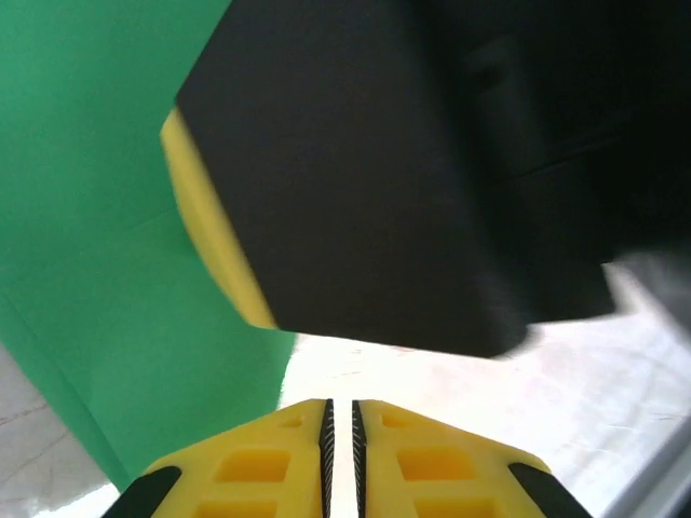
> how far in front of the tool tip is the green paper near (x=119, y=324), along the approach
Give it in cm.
1.0
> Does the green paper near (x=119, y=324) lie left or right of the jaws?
left
